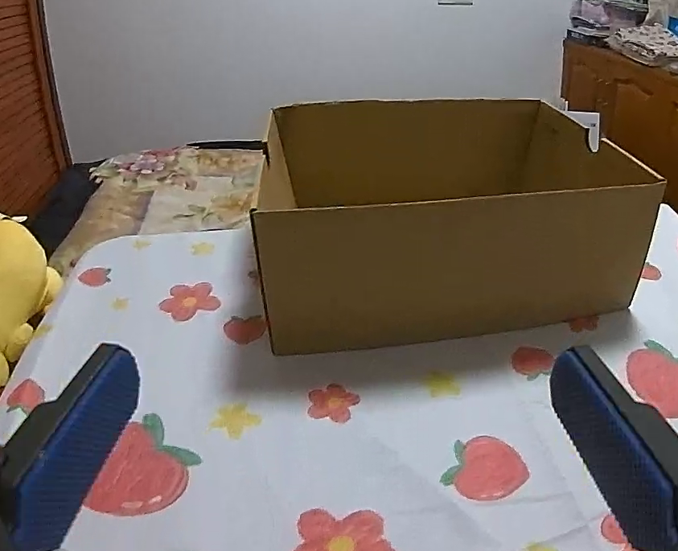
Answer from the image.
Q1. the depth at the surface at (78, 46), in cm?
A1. I'd say 184 cm.

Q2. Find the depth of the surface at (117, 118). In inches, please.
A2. Maybe 82 in.

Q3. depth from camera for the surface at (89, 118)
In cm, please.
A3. About 205 cm.

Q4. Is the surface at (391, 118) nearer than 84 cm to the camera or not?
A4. yes

